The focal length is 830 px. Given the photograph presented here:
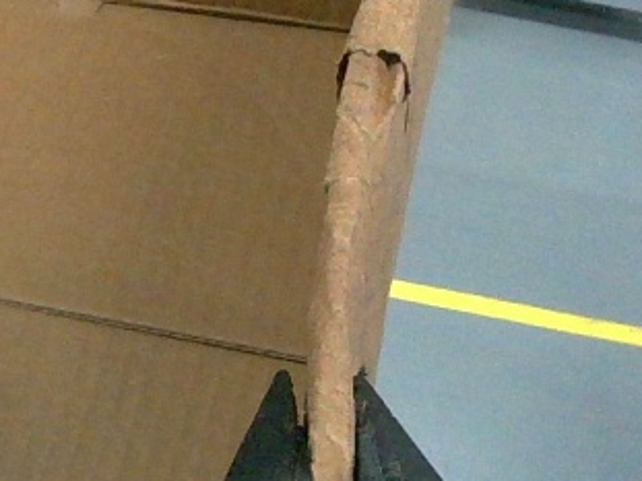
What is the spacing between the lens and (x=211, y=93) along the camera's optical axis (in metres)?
0.329

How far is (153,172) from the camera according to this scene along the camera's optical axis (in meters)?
0.311

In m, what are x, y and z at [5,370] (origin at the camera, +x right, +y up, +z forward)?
(-0.106, -0.044, 0.270)

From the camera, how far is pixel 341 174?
8.7 centimetres

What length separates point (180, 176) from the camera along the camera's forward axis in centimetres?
31.0

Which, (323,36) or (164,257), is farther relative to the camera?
(323,36)

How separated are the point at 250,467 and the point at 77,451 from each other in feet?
0.649

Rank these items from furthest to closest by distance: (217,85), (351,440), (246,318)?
1. (217,85)
2. (246,318)
3. (351,440)

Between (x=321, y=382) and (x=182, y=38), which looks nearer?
(x=321, y=382)

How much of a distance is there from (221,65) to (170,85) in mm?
23

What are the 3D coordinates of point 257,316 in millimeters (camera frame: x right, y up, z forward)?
(-22, -26, 283)

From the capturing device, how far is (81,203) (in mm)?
304

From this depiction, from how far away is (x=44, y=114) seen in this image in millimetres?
323

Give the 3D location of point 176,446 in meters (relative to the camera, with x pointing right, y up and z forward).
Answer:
(-0.046, -0.065, 0.260)

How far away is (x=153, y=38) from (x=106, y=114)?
1.66 inches

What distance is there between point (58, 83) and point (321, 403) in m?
0.280

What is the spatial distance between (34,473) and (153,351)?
0.175 feet

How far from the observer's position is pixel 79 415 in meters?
0.263

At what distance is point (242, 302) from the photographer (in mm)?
286

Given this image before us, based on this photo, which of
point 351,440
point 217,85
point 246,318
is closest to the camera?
point 351,440

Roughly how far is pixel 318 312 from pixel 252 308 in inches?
7.82

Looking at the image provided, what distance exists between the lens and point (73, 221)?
299 mm
